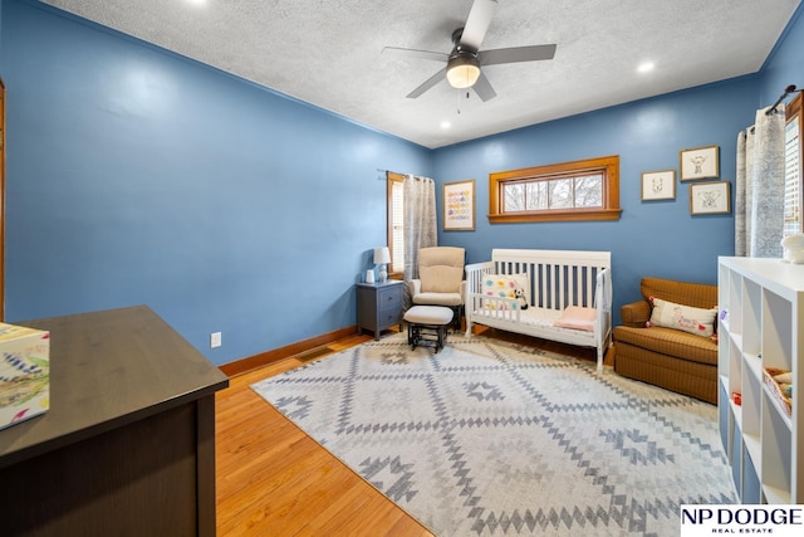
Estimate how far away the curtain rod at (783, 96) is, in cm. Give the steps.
Edges: (765, 114), (803, 88)
Real span ≈ 26.6 cm
Span in the image = √((803 − 765)² + (114 − 88)²) = 46 px
Focal length ≈ 320 px
Depth = focal length × real span / span in the image = 320 × 26.6 / 46 = 185.0 cm
